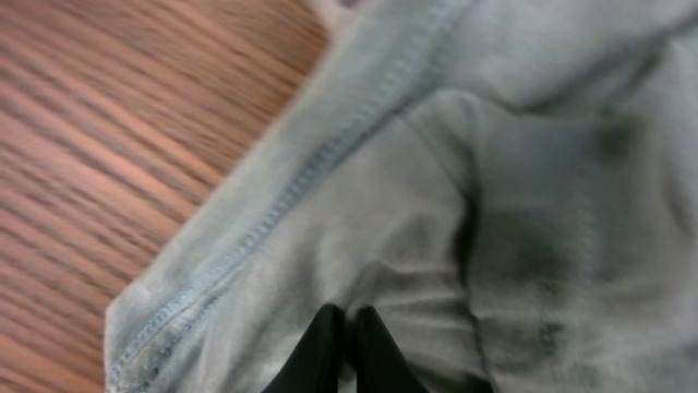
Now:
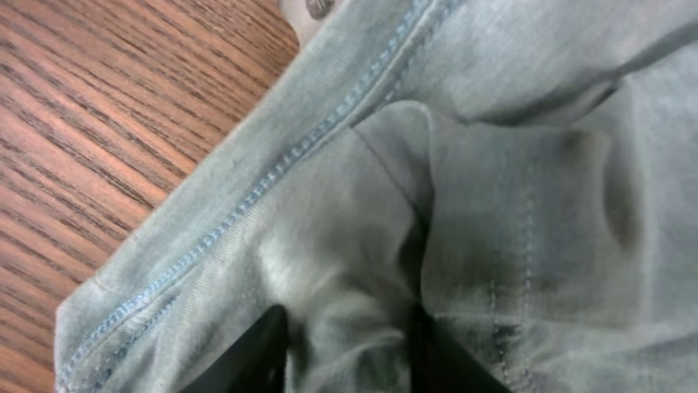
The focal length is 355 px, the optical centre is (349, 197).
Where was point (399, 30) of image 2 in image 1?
moved
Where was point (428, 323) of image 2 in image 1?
on the gripper
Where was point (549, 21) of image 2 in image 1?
out of view
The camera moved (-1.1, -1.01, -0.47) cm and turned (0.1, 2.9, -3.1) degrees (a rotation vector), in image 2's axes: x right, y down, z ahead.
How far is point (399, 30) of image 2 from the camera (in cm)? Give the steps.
In image 1: it moved, so can't triangulate
Depth ≈ 6.7 cm
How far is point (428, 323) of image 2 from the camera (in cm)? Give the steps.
In image 1: it moves with the camera, so can't triangulate
Depth ≈ 8.0 cm
